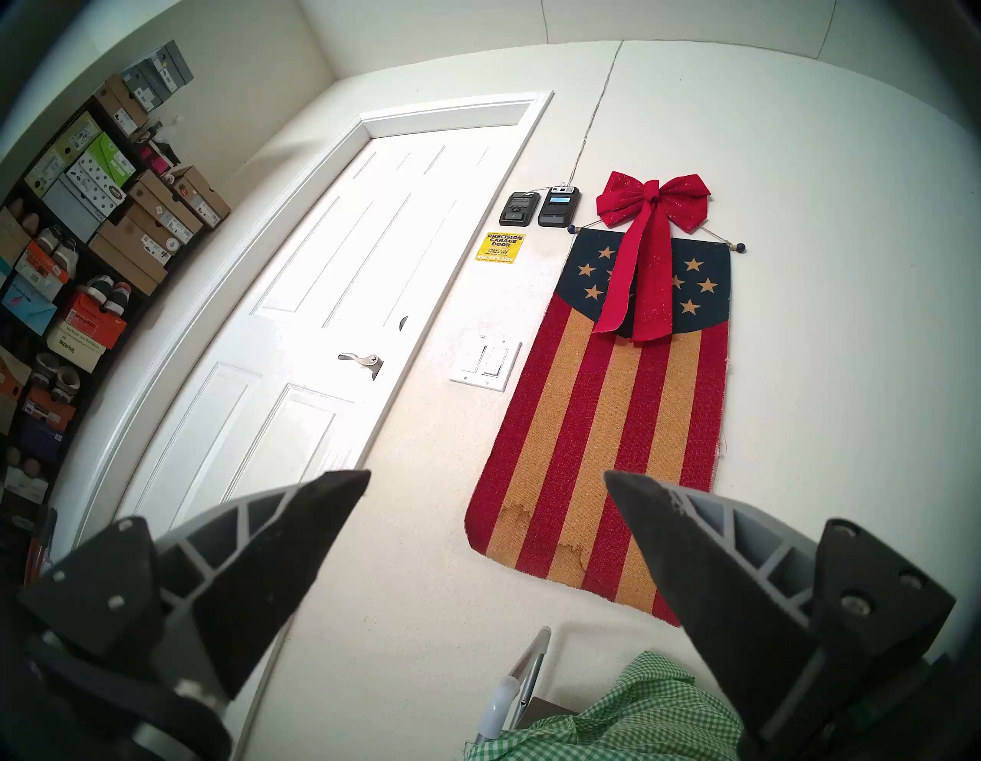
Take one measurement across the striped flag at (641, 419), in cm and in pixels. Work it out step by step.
Physical span: about 33.4 cm
Opposite edges: (516, 389), (718, 439)
Span in pixels = sqrt((718 - 516)^2 + (439 - 389)^2) = 208 px
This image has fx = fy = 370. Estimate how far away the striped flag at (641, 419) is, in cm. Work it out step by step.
Depth = focal length * physical span / span in pixels = 370 * 33.4 / 208 = 59.4 cm
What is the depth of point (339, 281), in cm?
112.0
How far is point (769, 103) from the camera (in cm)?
94.6
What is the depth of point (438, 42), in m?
1.670
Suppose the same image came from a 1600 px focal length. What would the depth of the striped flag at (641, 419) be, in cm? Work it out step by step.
Depth = focal length * physical span / span in pixels = 1600 * 33.4 / 208 = 256.9 cm
